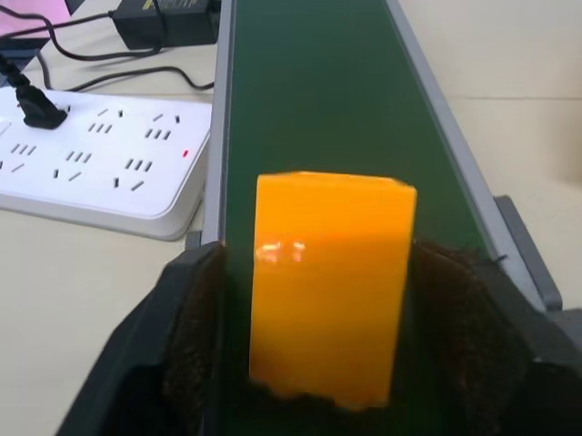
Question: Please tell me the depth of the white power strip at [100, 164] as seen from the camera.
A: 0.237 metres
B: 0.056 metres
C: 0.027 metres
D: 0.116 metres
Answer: A: 0.237 metres

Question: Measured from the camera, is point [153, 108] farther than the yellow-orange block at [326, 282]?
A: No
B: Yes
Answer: B: Yes

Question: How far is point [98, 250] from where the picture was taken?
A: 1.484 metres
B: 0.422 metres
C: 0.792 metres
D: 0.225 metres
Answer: D: 0.225 metres

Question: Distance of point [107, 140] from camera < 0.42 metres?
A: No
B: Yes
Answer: B: Yes

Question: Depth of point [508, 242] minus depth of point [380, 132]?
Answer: -0.026 metres

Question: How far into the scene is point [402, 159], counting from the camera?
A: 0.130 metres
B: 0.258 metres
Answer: A: 0.130 metres

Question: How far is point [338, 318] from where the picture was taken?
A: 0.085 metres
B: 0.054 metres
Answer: A: 0.085 metres

